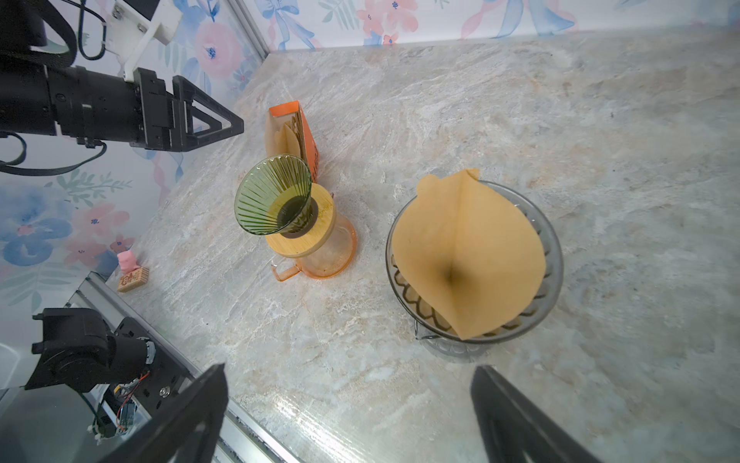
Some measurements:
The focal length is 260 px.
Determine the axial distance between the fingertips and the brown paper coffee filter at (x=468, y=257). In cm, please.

~12.3 cm

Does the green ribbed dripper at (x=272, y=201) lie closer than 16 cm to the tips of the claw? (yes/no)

no

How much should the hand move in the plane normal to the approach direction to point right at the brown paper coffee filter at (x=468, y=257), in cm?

right by 10.2 cm / down by 2.9 cm

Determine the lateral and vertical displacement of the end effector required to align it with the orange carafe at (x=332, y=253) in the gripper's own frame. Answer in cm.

left by 2.3 cm / down by 11.5 cm

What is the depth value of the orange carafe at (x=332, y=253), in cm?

~38.9 cm

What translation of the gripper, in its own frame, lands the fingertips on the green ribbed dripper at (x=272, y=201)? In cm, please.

left by 9.4 cm / down by 2.7 cm / forward by 24.4 cm

